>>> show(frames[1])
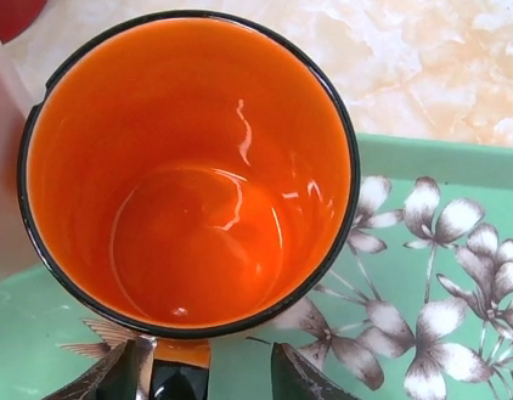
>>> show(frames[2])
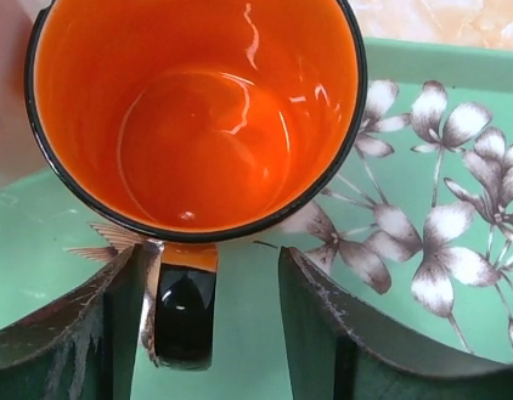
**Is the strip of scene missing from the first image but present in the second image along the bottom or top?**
bottom

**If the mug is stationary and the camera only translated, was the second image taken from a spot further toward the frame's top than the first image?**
no

